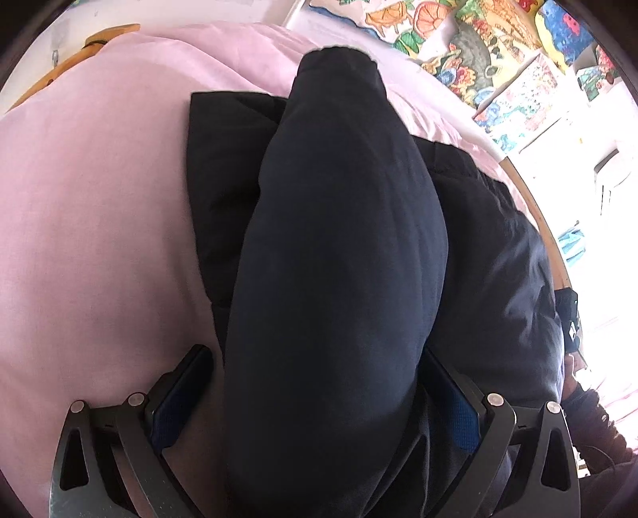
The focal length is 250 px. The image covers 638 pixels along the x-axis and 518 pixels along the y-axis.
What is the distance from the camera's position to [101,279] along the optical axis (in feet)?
0.221

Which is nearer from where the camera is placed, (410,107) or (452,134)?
(410,107)

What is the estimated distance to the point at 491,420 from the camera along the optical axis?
2.05 inches

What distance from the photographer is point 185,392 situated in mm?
77

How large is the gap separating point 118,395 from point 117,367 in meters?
0.011

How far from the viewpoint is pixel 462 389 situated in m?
0.069

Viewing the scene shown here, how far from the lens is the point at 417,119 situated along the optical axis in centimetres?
33.8

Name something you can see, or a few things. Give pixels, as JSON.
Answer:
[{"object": "white wall", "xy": [545, 173]}, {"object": "large dark navy garment", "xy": [339, 259]}, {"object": "pink bed sheet", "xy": [92, 239]}]

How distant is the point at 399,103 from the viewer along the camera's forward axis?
306 millimetres

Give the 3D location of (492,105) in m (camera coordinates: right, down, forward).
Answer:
(0.499, -0.485, 0.431)

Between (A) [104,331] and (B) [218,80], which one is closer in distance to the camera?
(A) [104,331]

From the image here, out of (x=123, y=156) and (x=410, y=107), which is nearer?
(x=123, y=156)

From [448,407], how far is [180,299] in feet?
0.384

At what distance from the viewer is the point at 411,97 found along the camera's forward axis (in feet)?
1.332

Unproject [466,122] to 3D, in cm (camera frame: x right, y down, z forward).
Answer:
(43.5, -44.6, 51.0)

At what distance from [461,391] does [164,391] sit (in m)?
0.102

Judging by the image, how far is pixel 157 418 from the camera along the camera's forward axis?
56 millimetres

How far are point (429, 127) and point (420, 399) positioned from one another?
1.575 feet
